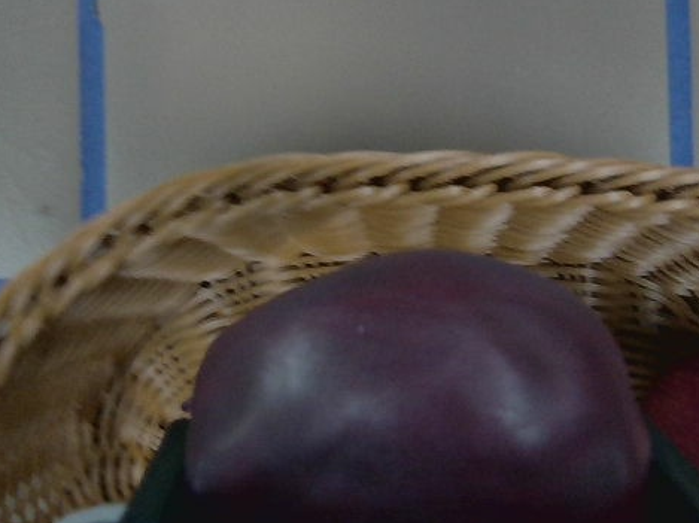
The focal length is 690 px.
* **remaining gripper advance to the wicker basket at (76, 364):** 7.2 cm.
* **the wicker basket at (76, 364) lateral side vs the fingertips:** Left.
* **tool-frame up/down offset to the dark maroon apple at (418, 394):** 1.0 cm up.
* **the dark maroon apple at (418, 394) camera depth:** 15.9 cm.
